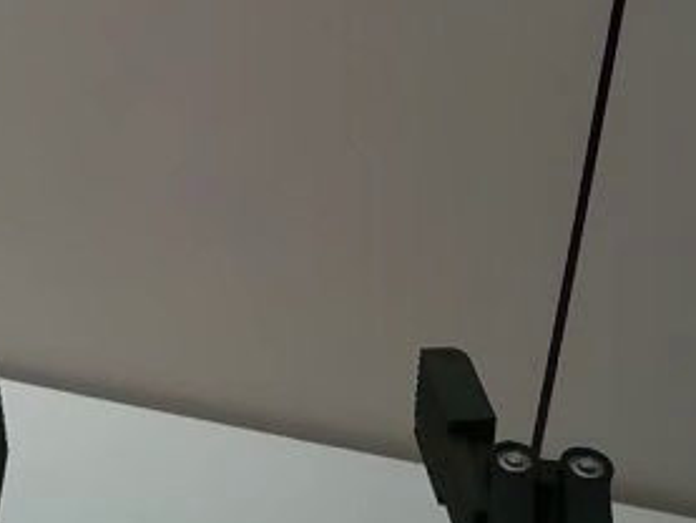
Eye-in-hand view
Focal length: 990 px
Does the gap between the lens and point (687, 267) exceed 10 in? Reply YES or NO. YES
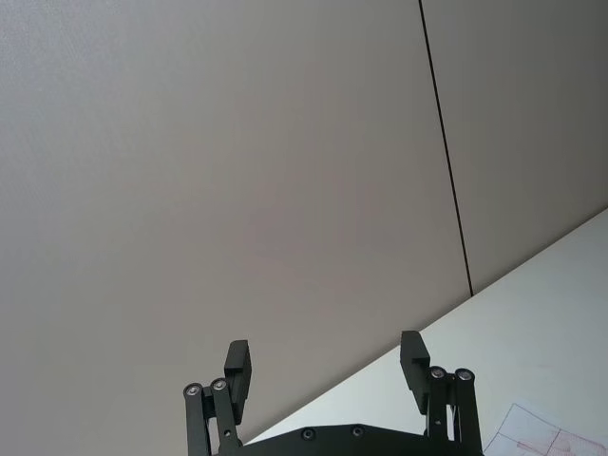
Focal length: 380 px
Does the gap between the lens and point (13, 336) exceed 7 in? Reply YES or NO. YES
